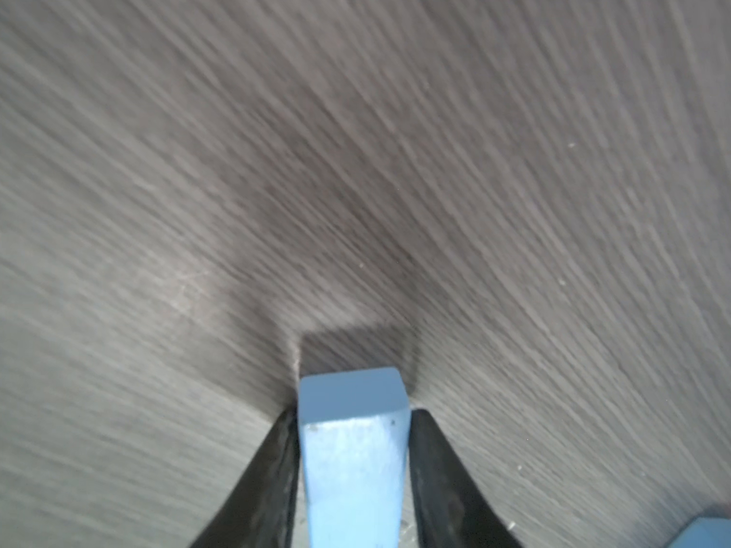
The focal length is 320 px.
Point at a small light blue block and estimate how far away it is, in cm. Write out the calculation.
Position in the image: (355, 410)
Opposite edges: (302, 457), (405, 457)
Size in the image = 405 − 302 = 103 px
Physical size ≈ 2.6 cm
Distance = focal length × physical size / size in the image = 320 × 2.6 / 103 = 8.1 cm
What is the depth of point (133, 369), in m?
0.083
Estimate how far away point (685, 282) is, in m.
0.101
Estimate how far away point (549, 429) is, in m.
0.118
